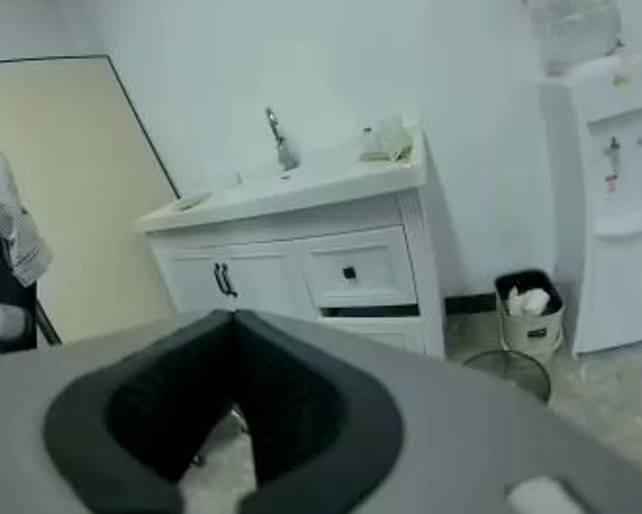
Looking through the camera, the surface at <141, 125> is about 131.4 cm away.
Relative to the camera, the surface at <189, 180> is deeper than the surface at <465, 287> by 18.6 cm.
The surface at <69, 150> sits 96.2 cm from the camera.
